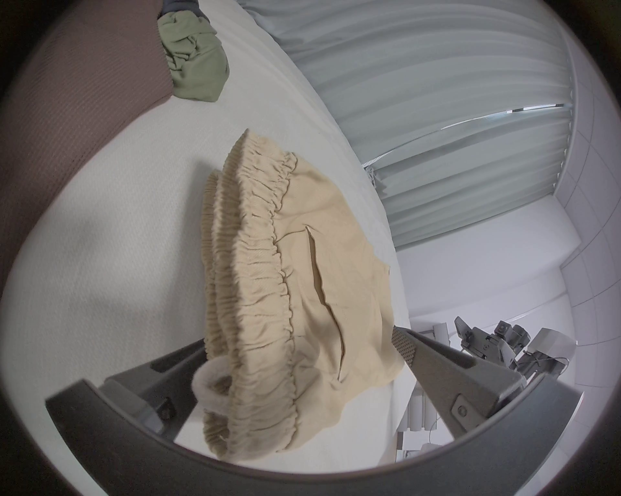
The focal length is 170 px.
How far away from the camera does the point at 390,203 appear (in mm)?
1530

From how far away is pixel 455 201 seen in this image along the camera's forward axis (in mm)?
1328

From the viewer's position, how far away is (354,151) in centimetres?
111.1

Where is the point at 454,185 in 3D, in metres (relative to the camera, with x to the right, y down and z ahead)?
(1.330, -0.586, 1.192)

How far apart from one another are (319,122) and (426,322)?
249.1 centimetres

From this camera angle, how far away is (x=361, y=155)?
3.729 ft

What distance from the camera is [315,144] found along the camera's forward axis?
1.063 feet

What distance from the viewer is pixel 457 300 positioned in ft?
5.33

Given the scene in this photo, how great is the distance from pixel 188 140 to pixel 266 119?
13.7 centimetres

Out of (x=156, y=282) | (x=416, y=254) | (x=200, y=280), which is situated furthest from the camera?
(x=416, y=254)

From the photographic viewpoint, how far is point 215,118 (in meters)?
0.12

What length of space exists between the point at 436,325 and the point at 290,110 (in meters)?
2.61

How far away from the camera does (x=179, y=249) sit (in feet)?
0.26

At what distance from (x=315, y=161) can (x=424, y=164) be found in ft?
4.23

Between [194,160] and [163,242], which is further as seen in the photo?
[194,160]

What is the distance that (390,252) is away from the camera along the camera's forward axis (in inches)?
33.88

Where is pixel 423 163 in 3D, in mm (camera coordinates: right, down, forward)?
(886, -665, 1070)

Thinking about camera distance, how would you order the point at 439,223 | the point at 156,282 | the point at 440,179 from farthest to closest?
the point at 439,223 → the point at 440,179 → the point at 156,282

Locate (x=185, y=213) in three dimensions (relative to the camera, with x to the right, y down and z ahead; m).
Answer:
(-0.076, -0.021, 0.087)

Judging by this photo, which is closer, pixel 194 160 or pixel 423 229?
pixel 194 160

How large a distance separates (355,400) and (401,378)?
1.265 ft

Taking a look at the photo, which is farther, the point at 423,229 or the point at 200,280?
the point at 423,229

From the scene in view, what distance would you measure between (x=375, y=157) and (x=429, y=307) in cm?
189.9
